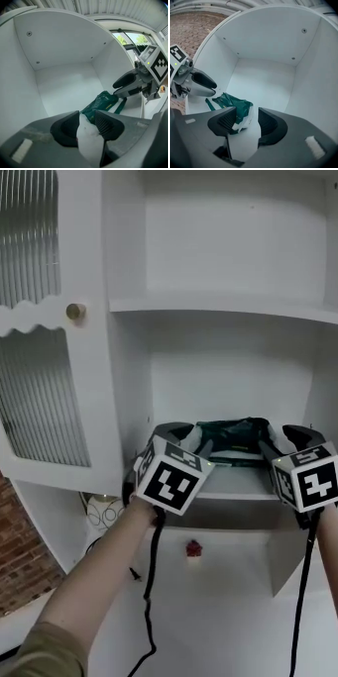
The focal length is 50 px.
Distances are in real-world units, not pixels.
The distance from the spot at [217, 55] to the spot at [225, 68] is 92 mm.
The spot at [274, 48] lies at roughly 173 mm from the camera.
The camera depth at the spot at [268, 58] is 247 mm.
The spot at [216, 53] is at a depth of 188 mm.
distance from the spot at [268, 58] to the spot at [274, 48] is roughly 75 mm
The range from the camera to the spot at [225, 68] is 276 mm.
